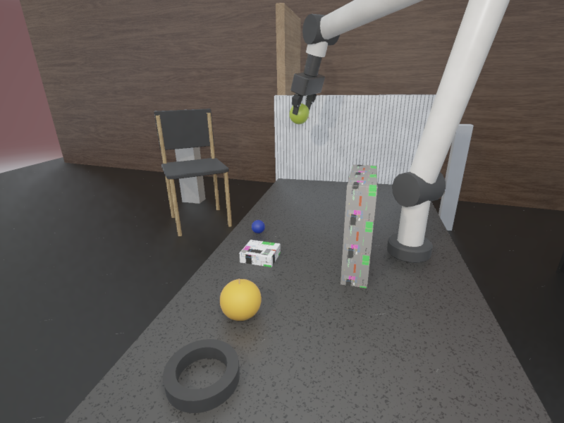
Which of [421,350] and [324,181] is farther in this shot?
[324,181]

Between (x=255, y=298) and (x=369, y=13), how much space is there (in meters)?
0.723

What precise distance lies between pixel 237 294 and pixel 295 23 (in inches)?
67.61

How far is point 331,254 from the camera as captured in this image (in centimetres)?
83.1

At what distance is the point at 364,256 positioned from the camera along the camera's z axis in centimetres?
66.4

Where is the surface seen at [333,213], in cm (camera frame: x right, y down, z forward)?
(17.5, 0.6, 108.7)

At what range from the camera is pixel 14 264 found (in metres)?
2.004

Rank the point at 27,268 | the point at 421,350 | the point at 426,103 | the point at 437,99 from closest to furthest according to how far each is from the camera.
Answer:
the point at 421,350
the point at 437,99
the point at 426,103
the point at 27,268

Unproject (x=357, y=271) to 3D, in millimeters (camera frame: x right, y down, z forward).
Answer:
(161, 129, 683)

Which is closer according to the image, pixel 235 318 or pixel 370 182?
pixel 235 318

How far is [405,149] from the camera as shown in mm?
1312

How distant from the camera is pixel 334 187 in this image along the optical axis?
134.4 cm

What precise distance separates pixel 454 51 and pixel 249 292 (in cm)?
58.9

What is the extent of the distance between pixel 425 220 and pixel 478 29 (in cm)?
40.0

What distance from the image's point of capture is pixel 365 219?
634mm

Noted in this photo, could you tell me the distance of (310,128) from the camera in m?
1.370

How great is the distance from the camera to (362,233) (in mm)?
647
